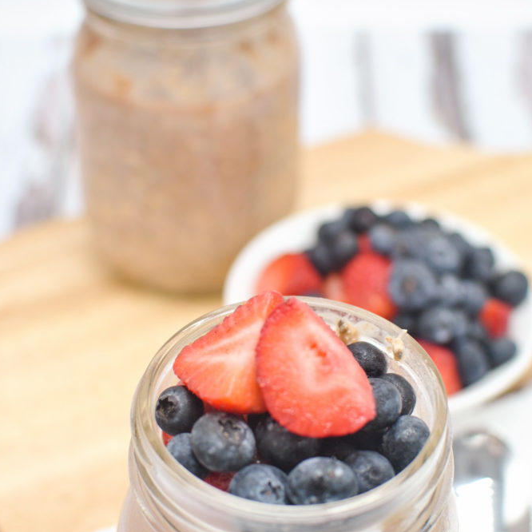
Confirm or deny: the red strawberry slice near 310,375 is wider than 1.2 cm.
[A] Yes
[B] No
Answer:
A
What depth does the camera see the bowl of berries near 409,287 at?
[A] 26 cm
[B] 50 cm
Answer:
B
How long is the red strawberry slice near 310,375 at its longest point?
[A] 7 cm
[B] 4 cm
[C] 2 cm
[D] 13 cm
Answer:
B
